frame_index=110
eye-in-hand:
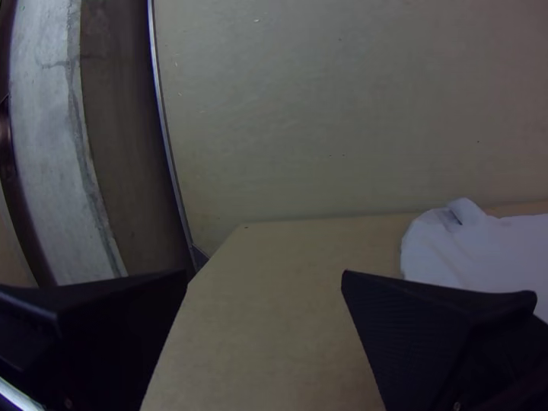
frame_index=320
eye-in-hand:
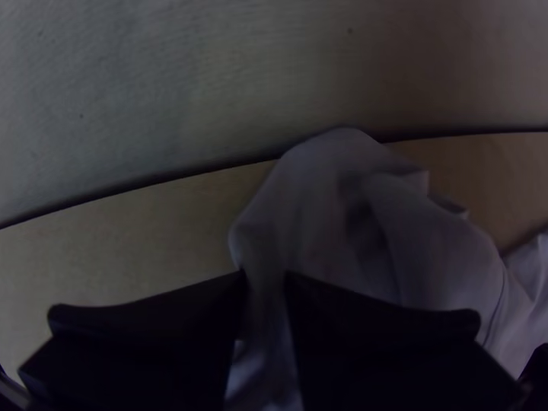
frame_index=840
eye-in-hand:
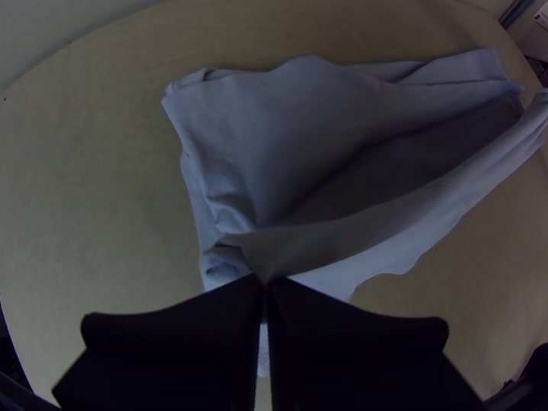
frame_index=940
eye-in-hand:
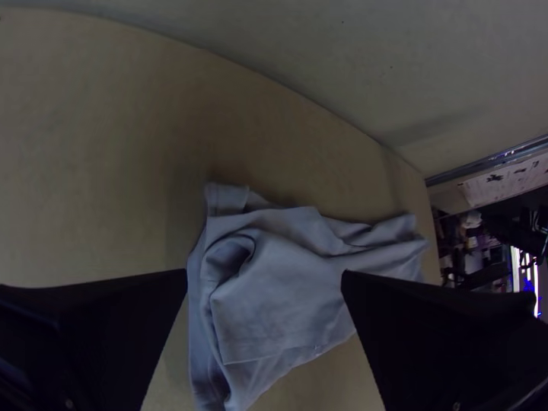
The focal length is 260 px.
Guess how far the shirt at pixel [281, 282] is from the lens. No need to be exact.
~27 centimeters.
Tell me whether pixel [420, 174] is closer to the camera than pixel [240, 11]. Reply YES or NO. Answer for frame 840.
YES.
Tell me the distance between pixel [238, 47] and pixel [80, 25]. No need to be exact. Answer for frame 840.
~26 centimeters.
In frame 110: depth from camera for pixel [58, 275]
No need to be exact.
~60 centimeters.
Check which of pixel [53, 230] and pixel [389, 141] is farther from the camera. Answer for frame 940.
Pixel [389, 141].
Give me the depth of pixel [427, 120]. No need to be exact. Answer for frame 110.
~47 centimeters.
